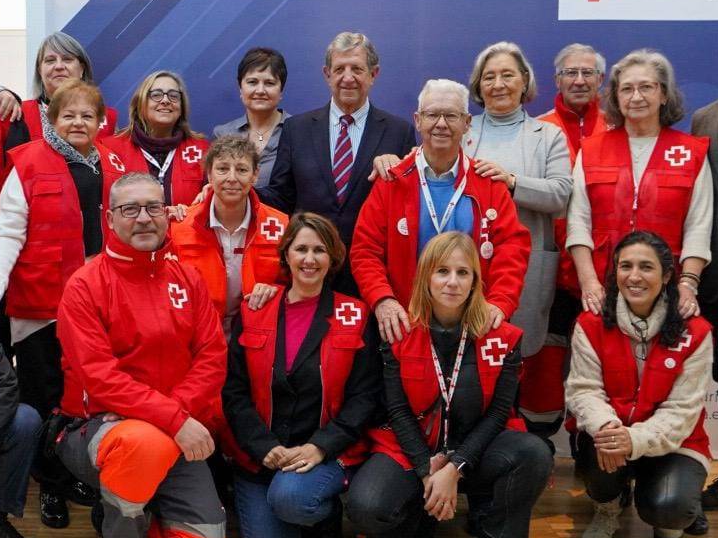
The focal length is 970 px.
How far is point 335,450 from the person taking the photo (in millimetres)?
2966

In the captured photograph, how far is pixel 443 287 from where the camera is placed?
292cm

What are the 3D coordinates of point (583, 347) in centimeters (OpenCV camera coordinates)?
(70, 24, 325)

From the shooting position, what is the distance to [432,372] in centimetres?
297

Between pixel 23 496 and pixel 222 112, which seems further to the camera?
pixel 222 112

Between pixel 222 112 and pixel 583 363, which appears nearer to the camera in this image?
pixel 583 363

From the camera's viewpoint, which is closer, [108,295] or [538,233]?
[108,295]

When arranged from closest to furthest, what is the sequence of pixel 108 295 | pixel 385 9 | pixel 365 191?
pixel 108 295 < pixel 365 191 < pixel 385 9

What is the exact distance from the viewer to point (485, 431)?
9.81 feet

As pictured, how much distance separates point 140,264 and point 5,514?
0.90m

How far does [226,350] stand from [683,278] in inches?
58.9

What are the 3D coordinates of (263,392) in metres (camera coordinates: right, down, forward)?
(-0.30, 0.38, 3.00)

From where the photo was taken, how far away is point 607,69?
168 inches

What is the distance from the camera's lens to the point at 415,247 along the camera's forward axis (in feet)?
10.5

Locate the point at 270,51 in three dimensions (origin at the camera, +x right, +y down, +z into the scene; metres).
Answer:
(-0.32, -0.78, 3.42)

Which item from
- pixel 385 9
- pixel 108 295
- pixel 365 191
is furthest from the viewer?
pixel 385 9

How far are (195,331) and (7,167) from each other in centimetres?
106

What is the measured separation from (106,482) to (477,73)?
1.86m

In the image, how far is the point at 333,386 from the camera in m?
3.00

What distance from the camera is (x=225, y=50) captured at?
414cm

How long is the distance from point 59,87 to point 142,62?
867 millimetres

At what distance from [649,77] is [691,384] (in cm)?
99

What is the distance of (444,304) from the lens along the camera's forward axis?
2.96 metres
